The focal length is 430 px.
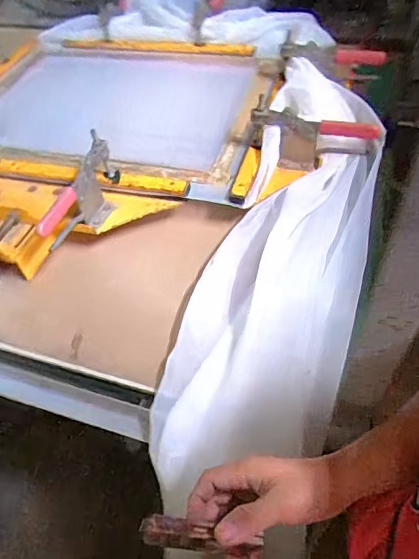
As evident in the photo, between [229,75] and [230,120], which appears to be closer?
[229,75]

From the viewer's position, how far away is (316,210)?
755mm

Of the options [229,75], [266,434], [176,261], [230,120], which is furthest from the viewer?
[230,120]

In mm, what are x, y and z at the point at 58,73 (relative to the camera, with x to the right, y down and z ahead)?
(-416, -567, 1190)

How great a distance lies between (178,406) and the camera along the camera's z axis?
600 mm

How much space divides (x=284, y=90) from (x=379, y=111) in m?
0.192

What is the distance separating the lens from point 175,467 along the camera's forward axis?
581 mm

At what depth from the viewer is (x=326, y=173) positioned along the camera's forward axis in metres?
0.797

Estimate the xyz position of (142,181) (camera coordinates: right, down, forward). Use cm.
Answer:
(-12.8, -18.7, 82.6)

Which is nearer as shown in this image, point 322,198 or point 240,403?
point 240,403

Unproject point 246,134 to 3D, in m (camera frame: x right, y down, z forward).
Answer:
(0.076, -0.296, 0.882)

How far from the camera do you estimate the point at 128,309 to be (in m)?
0.773

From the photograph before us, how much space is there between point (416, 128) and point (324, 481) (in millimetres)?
767

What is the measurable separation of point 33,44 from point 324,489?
4.589 ft

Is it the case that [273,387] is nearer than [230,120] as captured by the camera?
Yes

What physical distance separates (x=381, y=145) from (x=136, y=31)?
78.1 centimetres

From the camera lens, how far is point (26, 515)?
1281 millimetres

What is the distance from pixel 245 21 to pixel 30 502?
147.5 cm

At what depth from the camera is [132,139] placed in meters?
1.075

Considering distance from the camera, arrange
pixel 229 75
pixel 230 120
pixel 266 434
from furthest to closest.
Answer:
pixel 230 120 → pixel 229 75 → pixel 266 434

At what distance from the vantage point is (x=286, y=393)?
0.592 metres

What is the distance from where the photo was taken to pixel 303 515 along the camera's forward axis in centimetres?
34.6

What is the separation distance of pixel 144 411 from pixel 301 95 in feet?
2.214
